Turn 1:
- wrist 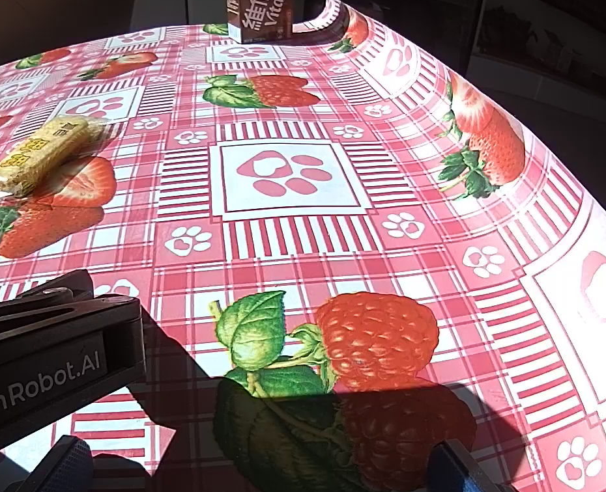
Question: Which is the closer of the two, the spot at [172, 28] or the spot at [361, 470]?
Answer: Between the spot at [172, 28] and the spot at [361, 470], the one closer to the camera is the spot at [361, 470].

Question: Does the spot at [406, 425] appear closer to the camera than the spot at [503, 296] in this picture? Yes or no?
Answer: Yes

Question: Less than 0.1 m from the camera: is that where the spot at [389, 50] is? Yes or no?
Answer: No

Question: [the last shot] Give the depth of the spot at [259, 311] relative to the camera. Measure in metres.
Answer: The distance between the lens and the spot at [259, 311] is 0.113 m.

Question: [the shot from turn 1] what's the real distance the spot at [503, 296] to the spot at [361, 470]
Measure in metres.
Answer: The Euclidean distance from the spot at [503, 296] to the spot at [361, 470] measures 0.080 m.

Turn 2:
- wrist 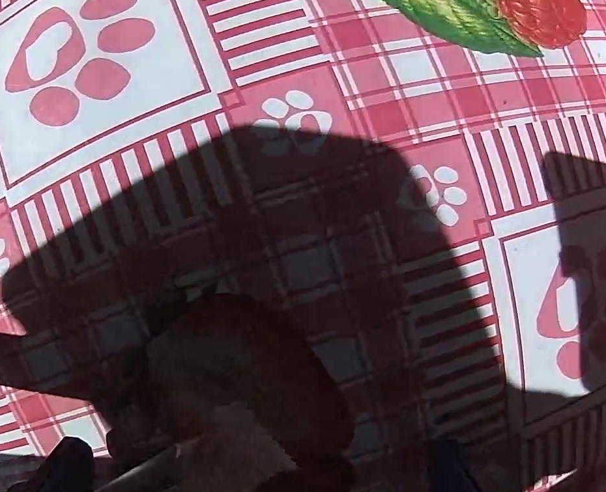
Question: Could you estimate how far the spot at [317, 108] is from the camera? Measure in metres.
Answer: The range from the camera to the spot at [317, 108] is 0.090 m.

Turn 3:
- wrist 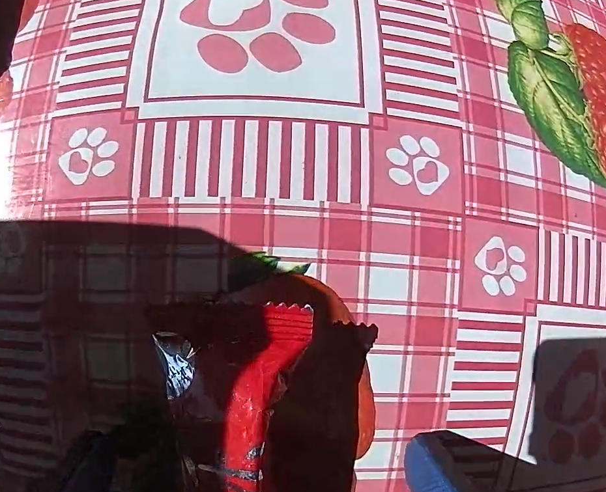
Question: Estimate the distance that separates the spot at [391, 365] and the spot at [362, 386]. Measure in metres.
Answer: As the crow flies, the spot at [391, 365] to the spot at [362, 386] is 0.013 m.

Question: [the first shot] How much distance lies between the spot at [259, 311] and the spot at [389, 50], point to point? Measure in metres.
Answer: The estimated distance from the spot at [389, 50] to the spot at [259, 311] is 0.223 m.

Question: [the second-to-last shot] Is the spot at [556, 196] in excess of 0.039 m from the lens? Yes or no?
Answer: Yes

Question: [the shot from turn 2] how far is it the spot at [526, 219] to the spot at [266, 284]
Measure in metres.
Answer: Straight-line distance, the spot at [526, 219] to the spot at [266, 284]: 0.071 m.

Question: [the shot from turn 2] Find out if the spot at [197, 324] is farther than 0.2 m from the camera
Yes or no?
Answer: No

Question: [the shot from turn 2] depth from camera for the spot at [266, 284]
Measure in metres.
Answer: The camera is separated from the spot at [266, 284] by 0.093 m.

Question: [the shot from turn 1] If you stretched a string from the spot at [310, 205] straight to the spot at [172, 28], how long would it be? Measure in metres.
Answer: From the spot at [310, 205] to the spot at [172, 28] it is 0.356 m.

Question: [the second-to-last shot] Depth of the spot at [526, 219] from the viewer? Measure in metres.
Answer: The spot at [526, 219] sits 0.095 m from the camera.

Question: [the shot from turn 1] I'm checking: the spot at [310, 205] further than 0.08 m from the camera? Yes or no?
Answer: Yes

